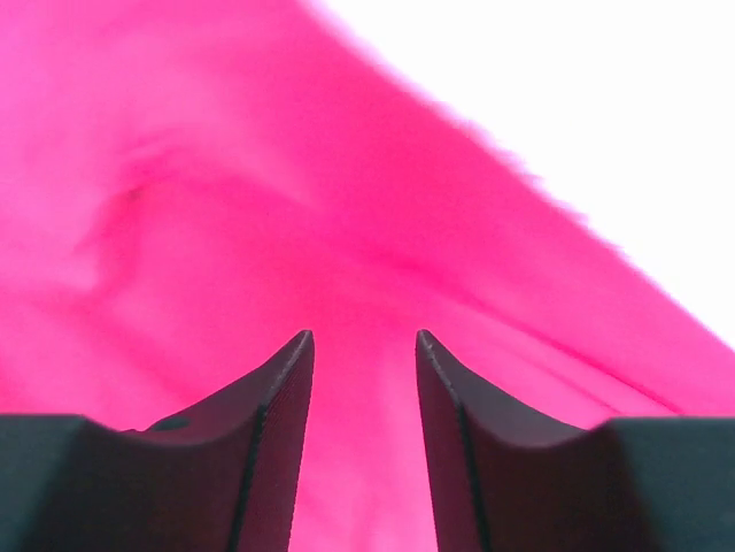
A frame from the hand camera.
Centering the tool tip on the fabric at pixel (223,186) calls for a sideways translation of 6.7 centimetres to the left.
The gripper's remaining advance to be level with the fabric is 8.8 centimetres.
